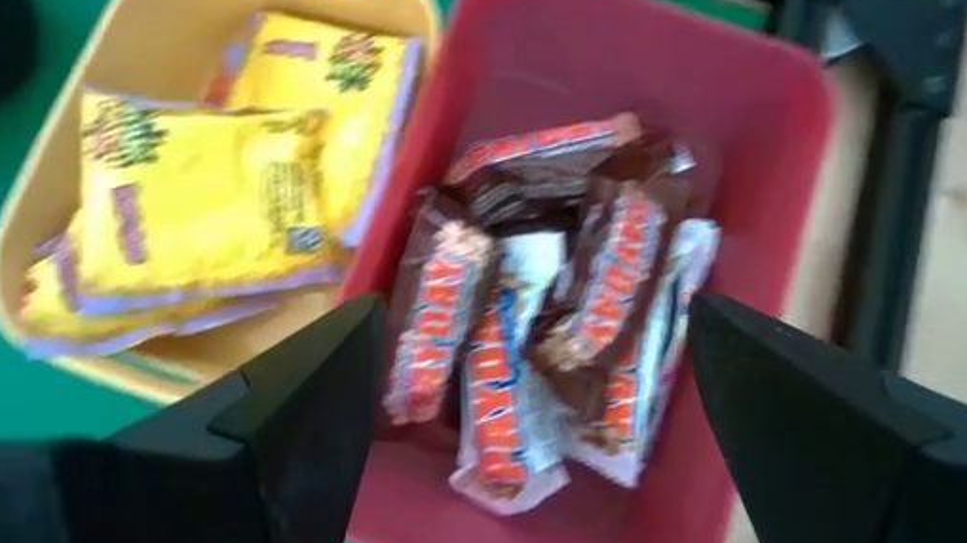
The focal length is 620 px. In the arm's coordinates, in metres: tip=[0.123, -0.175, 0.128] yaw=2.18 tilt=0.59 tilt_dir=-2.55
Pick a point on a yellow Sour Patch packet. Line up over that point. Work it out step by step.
Yellow Sour Patch packet: pixel (204, 223)
Going straight down, the gripper lands at: (505, 349)
Gap right in the image ≈ -0.100 m
Gap up in the image ≈ 0.040 m
Image right, in the arm's axes = (cos(yaw), sin(yaw)) = (cos(2.18), sin(2.18)) = (-0.572, 0.820)
Image up, in the arm's axes = (-sin(yaw), cos(yaw)) = (-0.820, -0.572)
Move = gap right * image right + gap up * image up = -0.100 * (-0.572, 0.820) + 0.040 * (-0.820, -0.572) = (0.024, -0.105) m
Target = tip + move = (0.123, -0.175) + (0.024, -0.105) = (0.147, -0.280) m
Length of the move = sqrt(0.024^2 + (-0.105)^2) = 0.108 m
Already lined up (within 0.02 m)? 0.108 >= 0.02, so no
